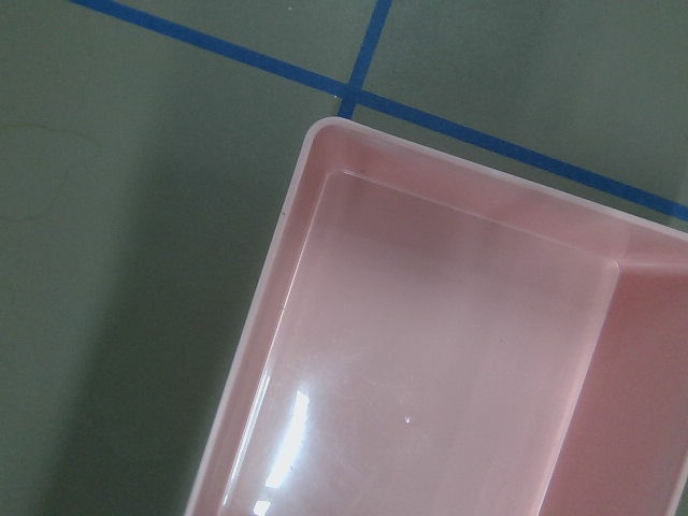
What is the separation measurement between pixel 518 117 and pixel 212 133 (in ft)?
0.705

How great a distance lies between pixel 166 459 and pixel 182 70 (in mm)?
273

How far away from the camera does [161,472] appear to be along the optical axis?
35.2 cm

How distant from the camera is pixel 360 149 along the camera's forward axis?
27.8cm

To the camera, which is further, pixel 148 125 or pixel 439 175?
pixel 148 125

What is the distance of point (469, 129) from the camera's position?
34.9 cm

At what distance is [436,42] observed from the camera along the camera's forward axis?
0.347 metres

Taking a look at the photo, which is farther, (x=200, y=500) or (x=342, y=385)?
(x=342, y=385)

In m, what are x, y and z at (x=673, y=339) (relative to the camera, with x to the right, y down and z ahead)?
(0.194, 0.049, 0.293)

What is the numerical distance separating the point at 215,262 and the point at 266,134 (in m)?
0.096

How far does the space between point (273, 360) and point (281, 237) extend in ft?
0.437

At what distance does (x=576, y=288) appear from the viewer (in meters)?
0.353

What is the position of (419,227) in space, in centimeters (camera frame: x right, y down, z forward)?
(5.2, -2.0, 34.9)

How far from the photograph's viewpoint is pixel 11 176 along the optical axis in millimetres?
344

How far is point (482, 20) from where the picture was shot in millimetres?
347

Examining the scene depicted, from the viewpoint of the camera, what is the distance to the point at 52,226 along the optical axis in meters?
0.346

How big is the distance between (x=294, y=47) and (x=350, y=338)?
207 mm

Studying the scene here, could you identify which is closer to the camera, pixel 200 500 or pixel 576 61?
pixel 200 500

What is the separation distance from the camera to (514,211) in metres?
0.308

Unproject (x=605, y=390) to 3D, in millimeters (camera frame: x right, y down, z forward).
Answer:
(175, 90, 334)

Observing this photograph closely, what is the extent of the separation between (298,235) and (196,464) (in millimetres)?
179
